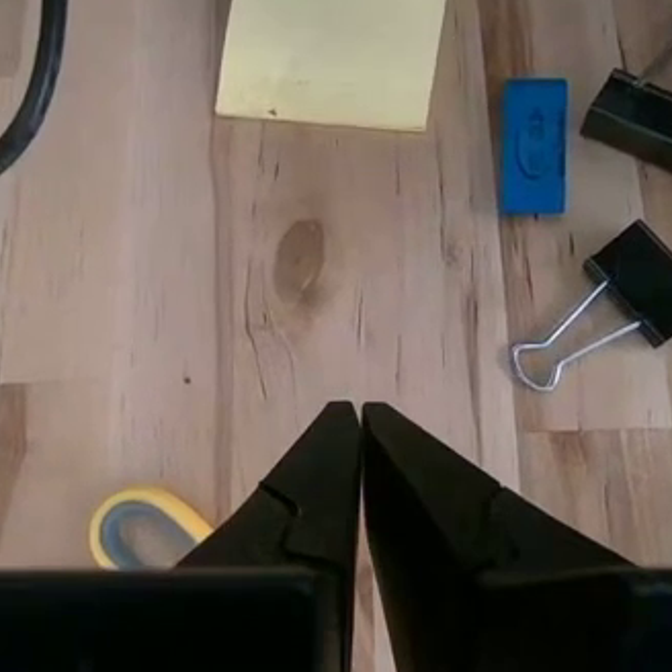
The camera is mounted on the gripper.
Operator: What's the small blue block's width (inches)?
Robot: approximately 0.8 inches
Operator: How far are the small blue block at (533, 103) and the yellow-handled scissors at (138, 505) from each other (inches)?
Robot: approximately 7.1 inches
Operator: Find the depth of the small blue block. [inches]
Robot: approximately 8.4 inches
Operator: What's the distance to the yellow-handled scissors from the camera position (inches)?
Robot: approximately 8.1 inches
